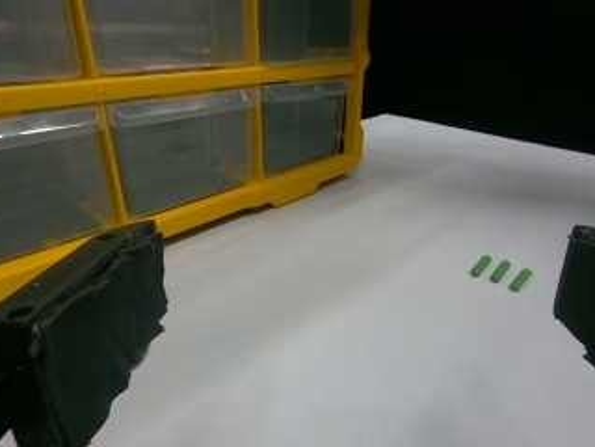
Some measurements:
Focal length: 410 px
Need depth of the surface at (499, 270) from the camera.
27.6 cm
I'd like to know how much farther the surface at (162, 75) is than the surface at (304, 343) from where the camera is.
4.8 cm
Give an estimate of the distance between the surface at (304, 343) and the surface at (212, 21).
22.3 cm
